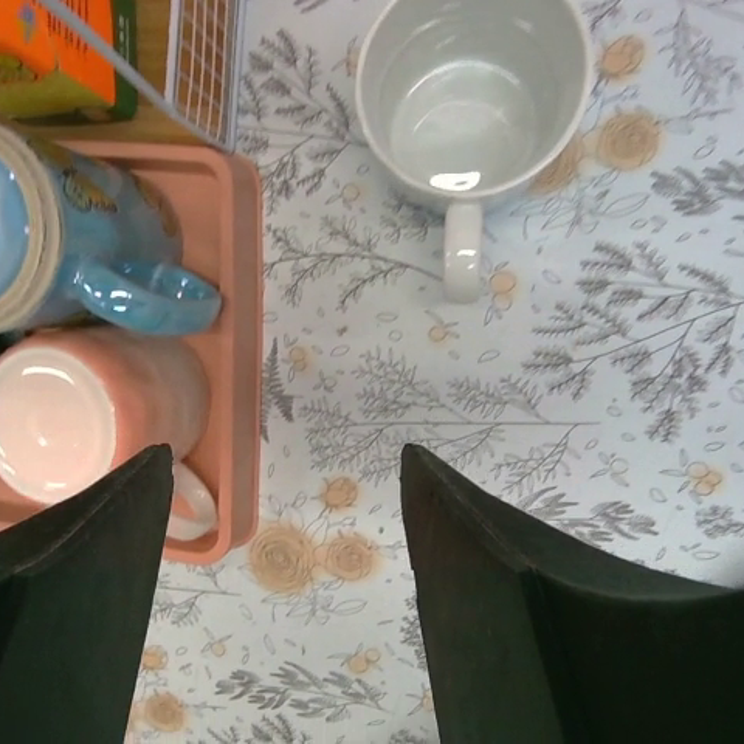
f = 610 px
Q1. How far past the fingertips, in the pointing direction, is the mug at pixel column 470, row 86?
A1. 9.1 in.

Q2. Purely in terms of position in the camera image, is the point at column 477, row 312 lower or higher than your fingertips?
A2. Higher.

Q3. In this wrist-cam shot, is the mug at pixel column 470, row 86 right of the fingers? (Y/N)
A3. Y.

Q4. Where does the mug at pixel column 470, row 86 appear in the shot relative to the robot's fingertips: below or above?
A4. Above.

